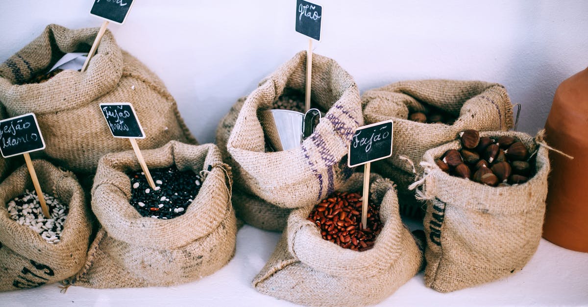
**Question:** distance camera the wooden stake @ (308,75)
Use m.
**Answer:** 1.000 metres

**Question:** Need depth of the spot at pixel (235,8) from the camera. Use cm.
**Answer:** 107.8 centimetres

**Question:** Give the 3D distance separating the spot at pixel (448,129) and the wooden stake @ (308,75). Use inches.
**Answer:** 9.9 inches

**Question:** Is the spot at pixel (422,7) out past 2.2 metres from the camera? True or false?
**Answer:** false

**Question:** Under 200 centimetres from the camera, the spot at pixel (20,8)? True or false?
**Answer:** true

